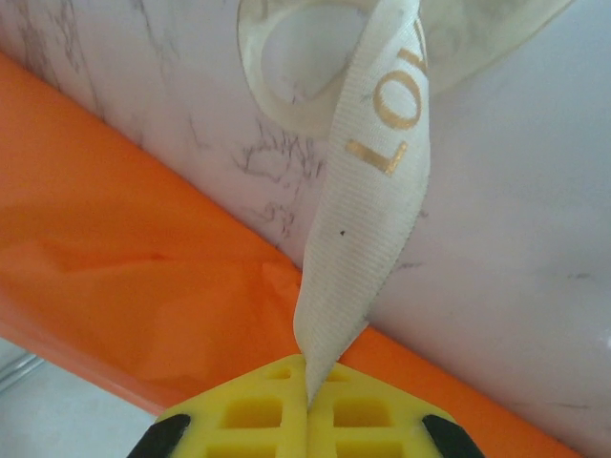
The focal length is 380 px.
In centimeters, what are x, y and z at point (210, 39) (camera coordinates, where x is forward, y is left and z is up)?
(14.1, 3.6, 7.3)

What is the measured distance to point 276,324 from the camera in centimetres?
17.7

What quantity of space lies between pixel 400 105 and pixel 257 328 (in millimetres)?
139

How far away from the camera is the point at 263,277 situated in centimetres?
18.7

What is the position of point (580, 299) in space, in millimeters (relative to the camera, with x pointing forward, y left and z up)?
(105, -78, -19)

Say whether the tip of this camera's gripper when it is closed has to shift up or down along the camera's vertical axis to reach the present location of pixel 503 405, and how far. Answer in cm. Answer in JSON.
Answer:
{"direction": "down", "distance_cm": 3.2}

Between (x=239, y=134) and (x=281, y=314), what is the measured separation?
0.085 meters

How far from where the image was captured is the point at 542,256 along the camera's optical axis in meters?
0.105

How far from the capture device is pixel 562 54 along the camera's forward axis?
0.262ft

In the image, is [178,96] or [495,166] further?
[178,96]

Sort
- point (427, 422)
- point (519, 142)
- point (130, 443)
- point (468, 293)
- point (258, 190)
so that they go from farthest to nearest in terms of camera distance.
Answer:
point (130, 443) → point (258, 190) → point (468, 293) → point (519, 142) → point (427, 422)

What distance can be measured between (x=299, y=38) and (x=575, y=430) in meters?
0.162

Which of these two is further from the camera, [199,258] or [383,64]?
[199,258]

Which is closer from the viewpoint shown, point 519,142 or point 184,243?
point 519,142

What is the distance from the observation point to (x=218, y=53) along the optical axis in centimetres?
14.2

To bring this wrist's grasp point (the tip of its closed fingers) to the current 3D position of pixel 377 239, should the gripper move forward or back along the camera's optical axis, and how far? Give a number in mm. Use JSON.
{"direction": "back", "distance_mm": 34}

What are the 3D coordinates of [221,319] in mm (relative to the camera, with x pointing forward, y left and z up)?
(176, 39, -41)

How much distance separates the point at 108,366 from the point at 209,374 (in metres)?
0.043

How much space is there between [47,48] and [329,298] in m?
0.262

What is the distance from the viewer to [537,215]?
0.100 m

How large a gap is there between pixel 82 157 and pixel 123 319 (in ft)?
0.318

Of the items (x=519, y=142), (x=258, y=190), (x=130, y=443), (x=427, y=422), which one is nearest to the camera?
(x=427, y=422)

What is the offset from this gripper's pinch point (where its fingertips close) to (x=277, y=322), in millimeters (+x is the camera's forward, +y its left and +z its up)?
(85, 14, -6)

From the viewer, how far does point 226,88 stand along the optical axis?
0.149m

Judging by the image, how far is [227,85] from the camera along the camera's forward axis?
0.486ft

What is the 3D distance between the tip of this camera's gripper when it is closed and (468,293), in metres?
0.067

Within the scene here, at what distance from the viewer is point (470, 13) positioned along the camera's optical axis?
8.6cm
